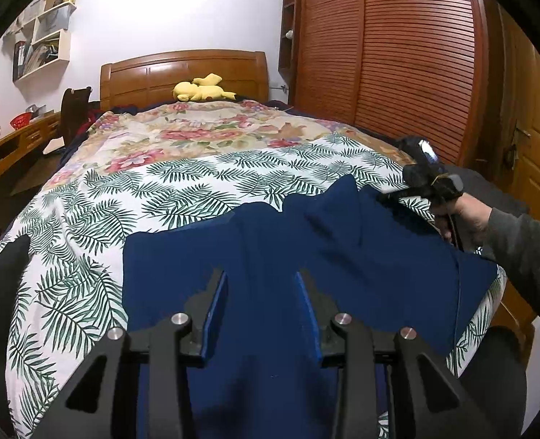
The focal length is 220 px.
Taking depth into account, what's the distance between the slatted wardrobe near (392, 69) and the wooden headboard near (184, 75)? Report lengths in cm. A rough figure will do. About 152 cm
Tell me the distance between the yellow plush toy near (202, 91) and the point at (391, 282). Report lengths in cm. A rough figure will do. About 171 cm
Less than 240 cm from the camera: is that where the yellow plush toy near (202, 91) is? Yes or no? Yes
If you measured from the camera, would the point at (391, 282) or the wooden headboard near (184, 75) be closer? The point at (391, 282)
